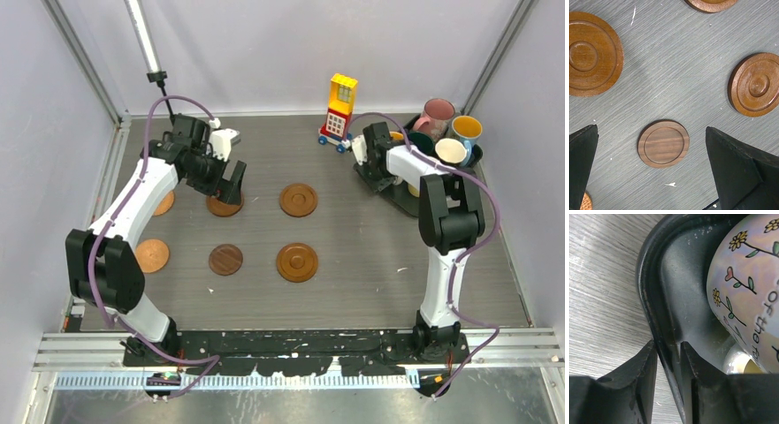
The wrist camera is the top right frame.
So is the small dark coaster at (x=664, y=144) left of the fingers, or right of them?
right
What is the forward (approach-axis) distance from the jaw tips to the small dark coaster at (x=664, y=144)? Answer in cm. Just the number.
7.3
